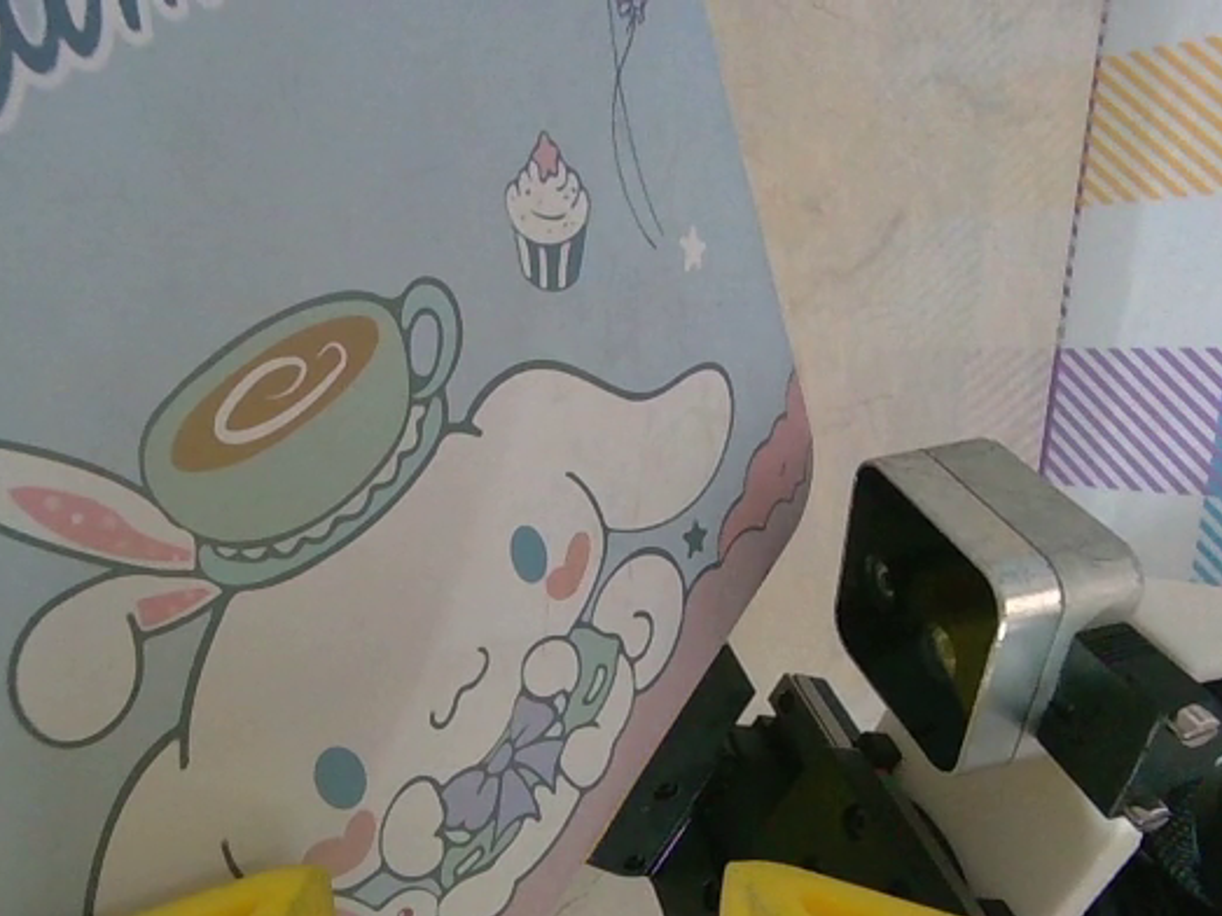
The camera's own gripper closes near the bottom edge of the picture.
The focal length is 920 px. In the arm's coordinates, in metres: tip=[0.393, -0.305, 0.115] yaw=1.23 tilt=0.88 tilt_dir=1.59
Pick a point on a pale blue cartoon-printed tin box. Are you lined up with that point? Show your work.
Pale blue cartoon-printed tin box: pixel (295, 477)
Where the gripper would land if lowered straight down: (392, 847)
Error right in the image ≈ -0.010 m
Error up in the image ≈ 0.043 m
Image right, in the arm's axes = (cos(yaw), sin(yaw)) = (cos(1.23), sin(1.23)) = (0.334, 0.942)
Image up, in the arm's axes = (-sin(yaw), cos(yaw)) = (-0.942, 0.334)
Move = error right × image right + error up × image up = -0.010 × (0.334, 0.942) + 0.043 × (-0.942, 0.334) = (-0.044, 0.005) m
Target = tip + move = (0.393, -0.305) + (-0.044, 0.005) = (0.349, -0.300) m
Distance to move = √((-0.044)² + 0.005²) = 0.044 m
Lined up (within 0.02 m)? 0.044 ≥ 0.02, so no
